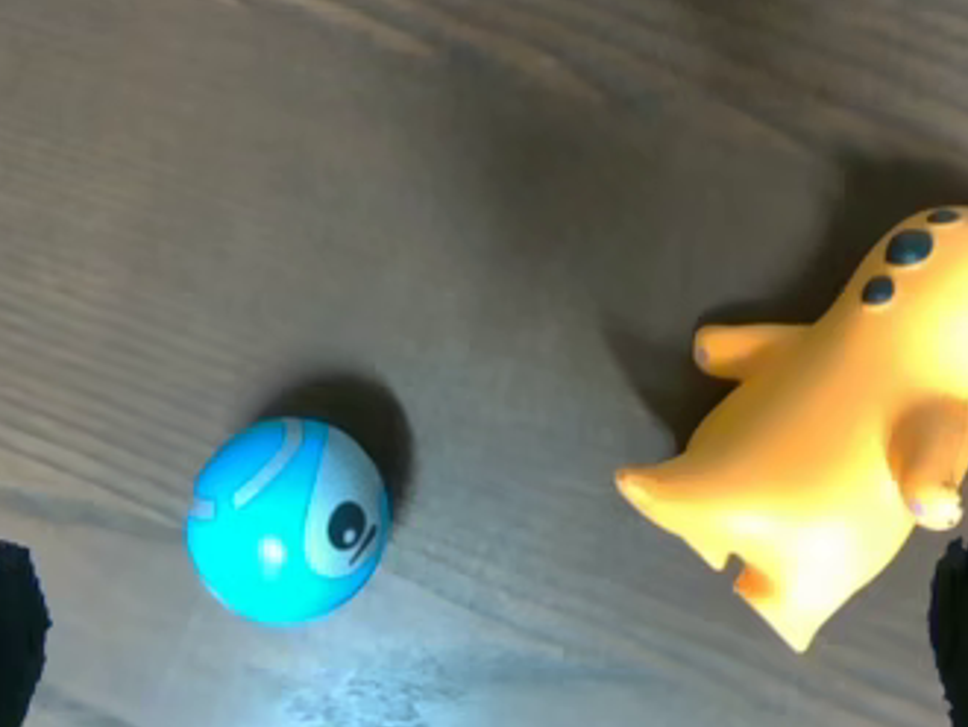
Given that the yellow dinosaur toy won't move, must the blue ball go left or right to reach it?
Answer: right
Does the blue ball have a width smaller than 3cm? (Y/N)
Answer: N.
